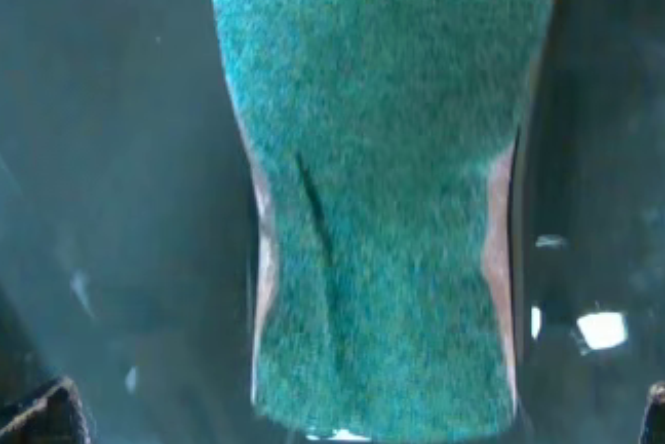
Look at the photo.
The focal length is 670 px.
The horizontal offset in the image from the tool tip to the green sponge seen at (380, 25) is 3 millimeters to the right.
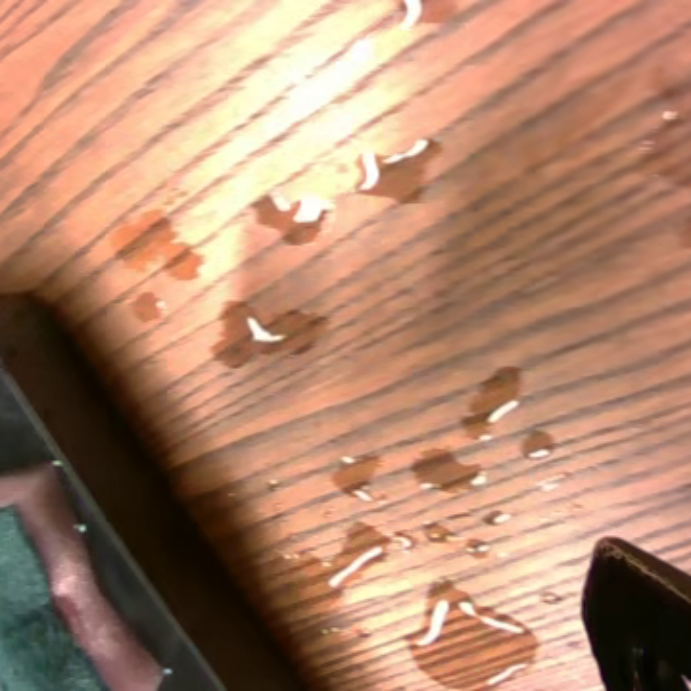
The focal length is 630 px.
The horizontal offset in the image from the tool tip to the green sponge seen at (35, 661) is 78 millimeters to the left.
